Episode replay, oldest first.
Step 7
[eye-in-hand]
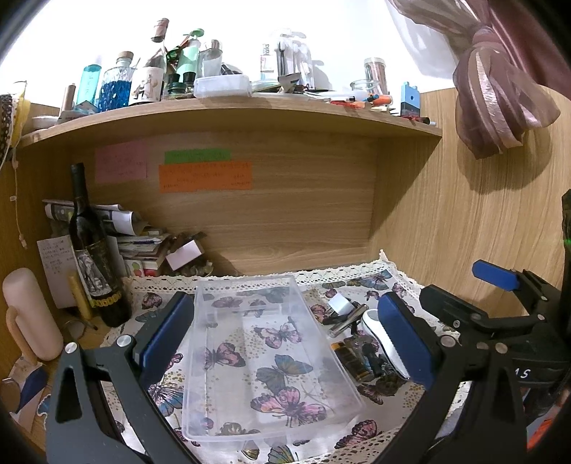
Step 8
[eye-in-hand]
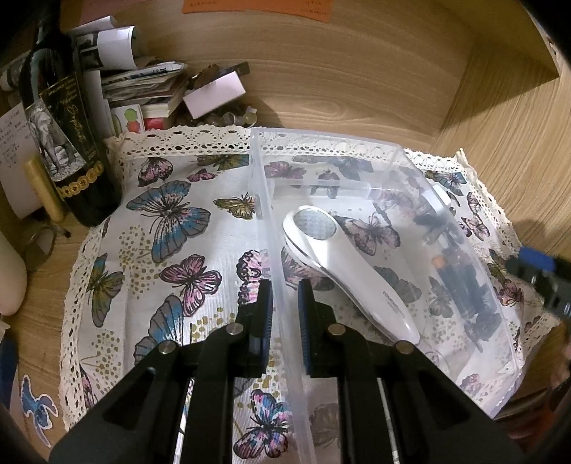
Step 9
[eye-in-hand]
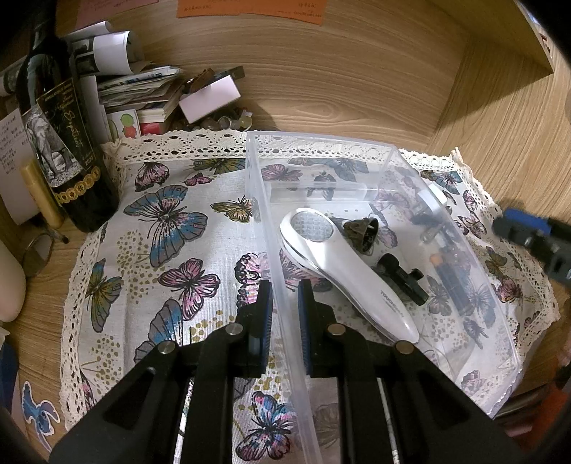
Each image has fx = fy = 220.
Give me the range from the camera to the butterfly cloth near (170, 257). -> About 17.1 centimetres.
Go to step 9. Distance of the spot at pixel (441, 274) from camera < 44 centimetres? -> Yep.
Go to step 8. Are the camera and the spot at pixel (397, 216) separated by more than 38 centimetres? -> Nope.
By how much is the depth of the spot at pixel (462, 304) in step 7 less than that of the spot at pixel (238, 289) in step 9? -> 6.7 centimetres.
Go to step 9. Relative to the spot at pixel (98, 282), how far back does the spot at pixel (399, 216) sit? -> About 10.2 centimetres.
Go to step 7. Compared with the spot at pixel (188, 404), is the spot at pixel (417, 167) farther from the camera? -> Yep.
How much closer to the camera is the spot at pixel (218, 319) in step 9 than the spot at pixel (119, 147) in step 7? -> 21.8 centimetres.
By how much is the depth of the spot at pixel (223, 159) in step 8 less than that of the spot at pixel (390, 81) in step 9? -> 5.3 centimetres.
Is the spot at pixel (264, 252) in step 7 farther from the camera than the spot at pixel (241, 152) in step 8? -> Yep.
